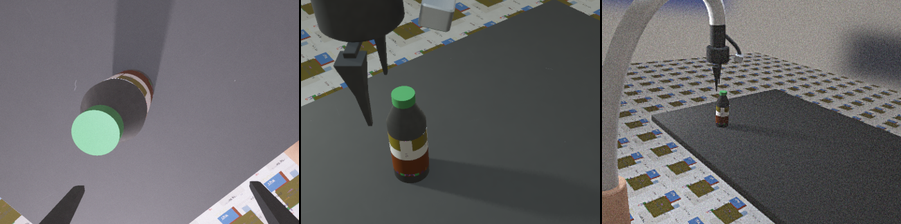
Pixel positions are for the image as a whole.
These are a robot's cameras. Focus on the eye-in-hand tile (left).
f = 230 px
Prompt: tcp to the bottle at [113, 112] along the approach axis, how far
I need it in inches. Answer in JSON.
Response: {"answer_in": 1.5}

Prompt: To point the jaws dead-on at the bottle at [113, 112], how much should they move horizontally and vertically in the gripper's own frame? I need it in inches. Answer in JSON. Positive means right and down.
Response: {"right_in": -1.4, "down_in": -1.1}

